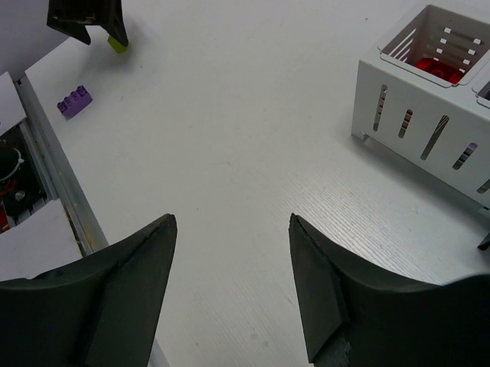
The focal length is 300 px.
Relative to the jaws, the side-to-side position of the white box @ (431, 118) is 0.178 m to the right.
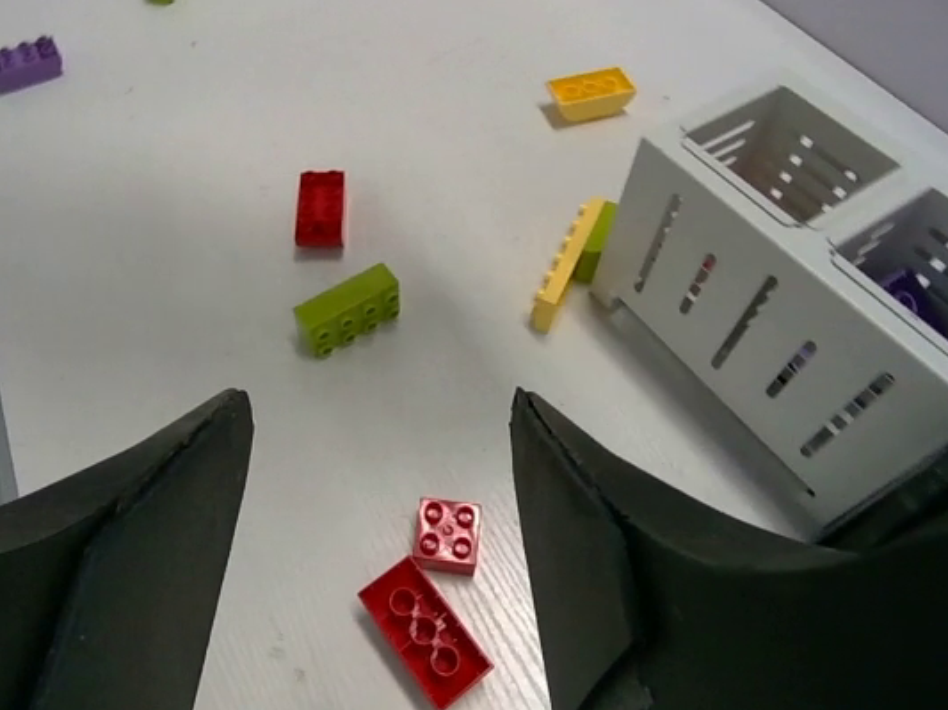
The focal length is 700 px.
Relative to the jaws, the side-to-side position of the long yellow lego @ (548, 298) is 0.088 m to the right.
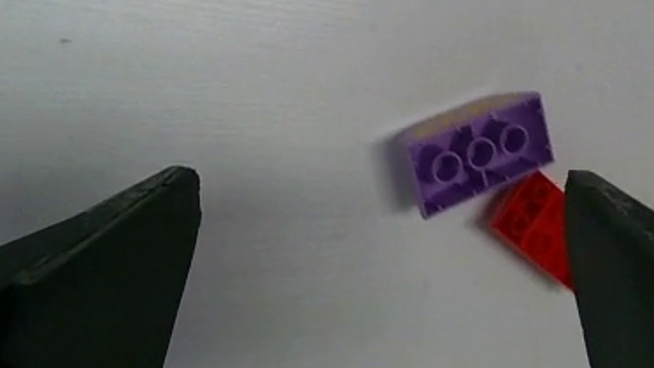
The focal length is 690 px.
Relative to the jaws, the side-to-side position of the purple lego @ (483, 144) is 0.038 m to the right.
